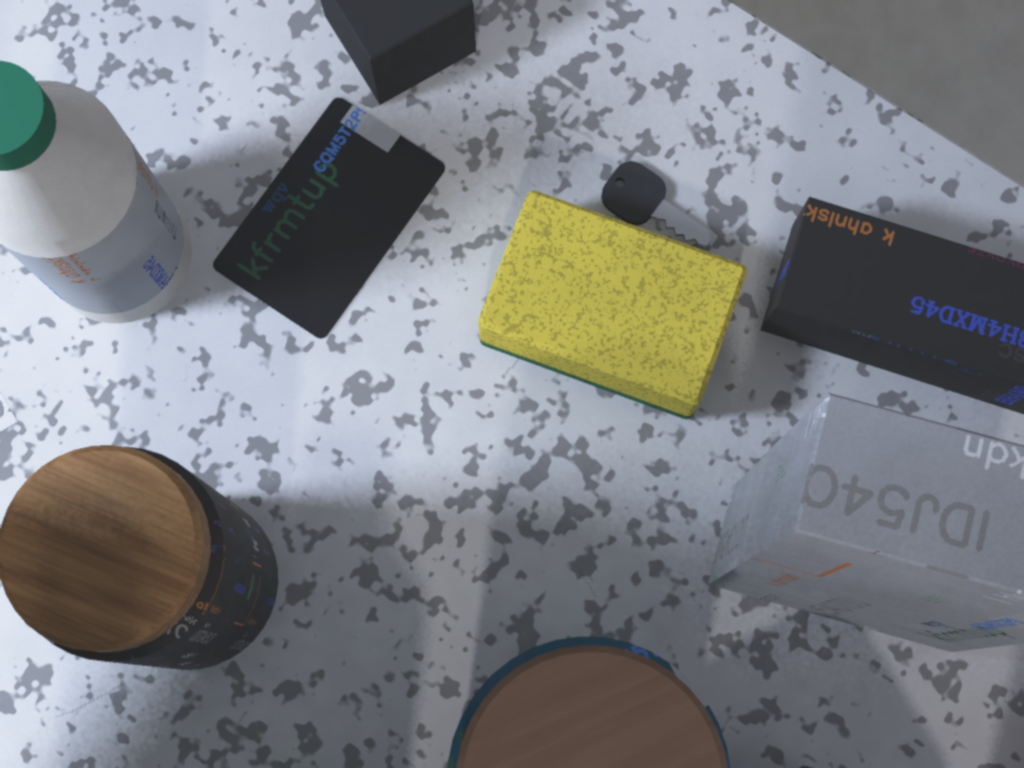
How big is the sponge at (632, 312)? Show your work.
Real span: about 8.6 cm
Edge pixels: (499, 265), (721, 344)
Span in pixels = sqrt((721 - 499)^2 + (344 - 265)^2) = 236 px
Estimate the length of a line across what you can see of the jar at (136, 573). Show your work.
Real span: about 6.3 cm
Edge pixels: (127, 663), (150, 451)
Span in pixels = sqrt((150 - 127)^2 + (663 - 451)^2) = 213 px
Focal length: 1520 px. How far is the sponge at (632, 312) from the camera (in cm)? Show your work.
Depth = focal length * real span / span in pixels = 1520 * 8.6 / 236 = 55.4 cm
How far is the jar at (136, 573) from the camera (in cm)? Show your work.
Depth = focal length * real span / span in pixels = 1520 * 6.3 / 213 = 45.0 cm
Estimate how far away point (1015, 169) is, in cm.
150.8
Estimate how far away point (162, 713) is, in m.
0.556
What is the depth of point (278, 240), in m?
0.592
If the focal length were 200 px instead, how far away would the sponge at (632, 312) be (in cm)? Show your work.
Depth = focal length * real span / span in pixels = 200 * 8.6 / 236 = 7.3 cm
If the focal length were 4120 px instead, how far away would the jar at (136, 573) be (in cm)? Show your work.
Depth = focal length * real span / span in pixels = 4120 * 6.3 / 213 = 121.9 cm
